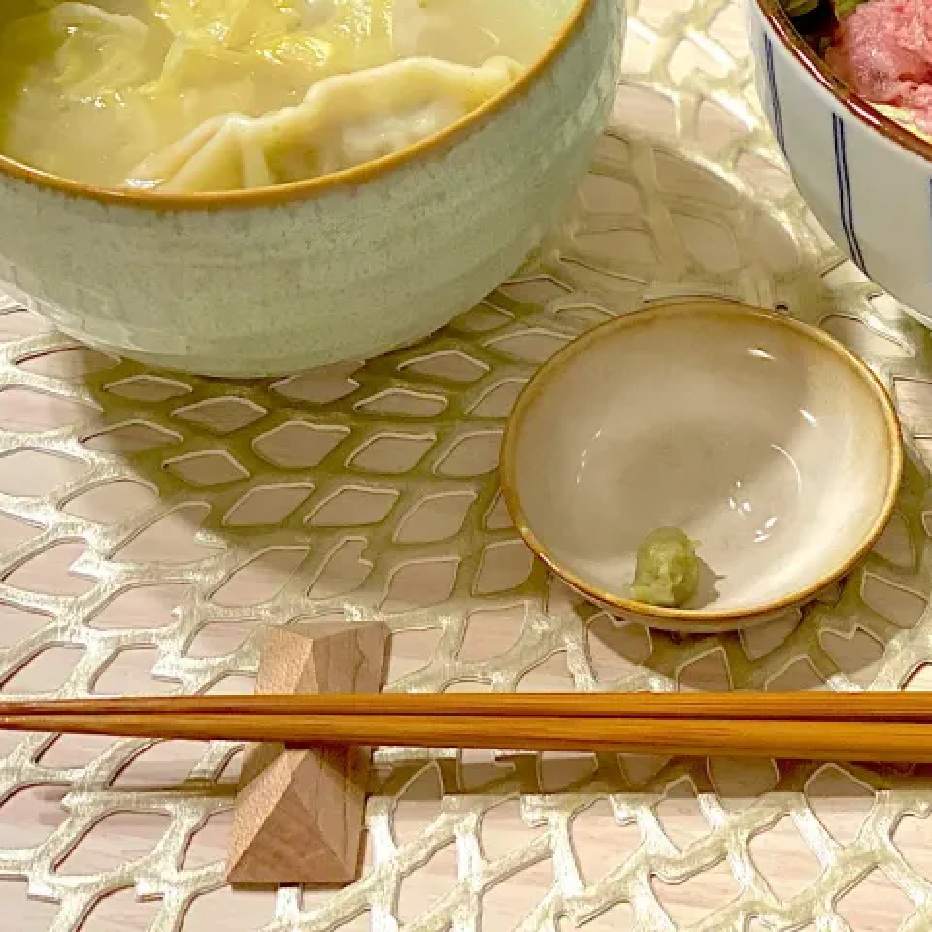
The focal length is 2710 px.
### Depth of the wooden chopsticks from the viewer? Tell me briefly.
About 43.1 centimeters.

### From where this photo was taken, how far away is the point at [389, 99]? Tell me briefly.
I'd estimate 47.0 centimeters.

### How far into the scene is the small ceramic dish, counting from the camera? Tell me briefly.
47.8 centimeters or so.

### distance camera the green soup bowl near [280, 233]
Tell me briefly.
Close to 44.2 centimeters.

